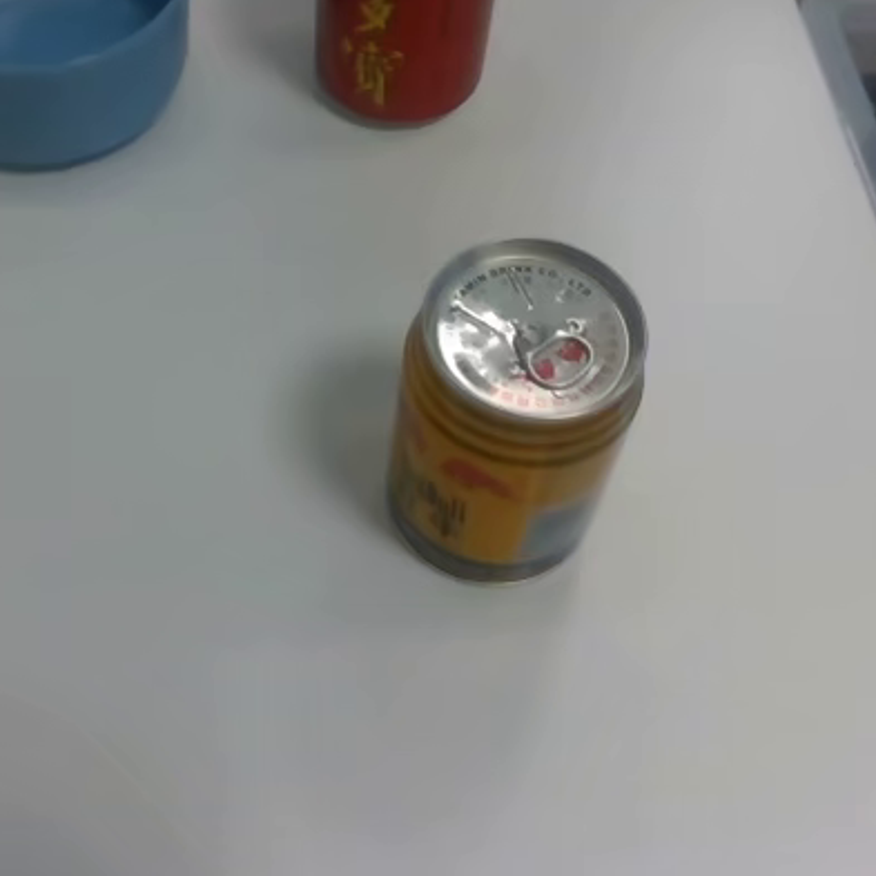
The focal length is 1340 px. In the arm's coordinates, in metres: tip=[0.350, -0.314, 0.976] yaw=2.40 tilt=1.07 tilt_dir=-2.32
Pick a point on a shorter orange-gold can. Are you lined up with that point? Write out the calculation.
Shorter orange-gold can: at (520, 411)
Spot straight below the gripper: below the image
Error right in the image ≈ 0.040 m
Error up in the image ≈ 0.145 m
Image right, in the arm's axes = (cos(yaw), sin(yaw)) = (cos(2.40), sin(2.40)) = (-0.737, 0.675)
Image up, in the arm's axes = (-sin(yaw), cos(yaw)) = (-0.675, -0.737)
Move = error right × image right + error up × image up = 0.040 × (-0.737, 0.675) + 0.145 × (-0.675, -0.737) = (-0.127, -0.080) m
Goal = tip + move = (0.350, -0.314) + (-0.127, -0.080) = (0.223, -0.394) m
Distance to move = √((-0.127)² + (-0.080)²) = 0.150 m
Lined up (within 0.02 m)? 0.150 ≥ 0.02, so no
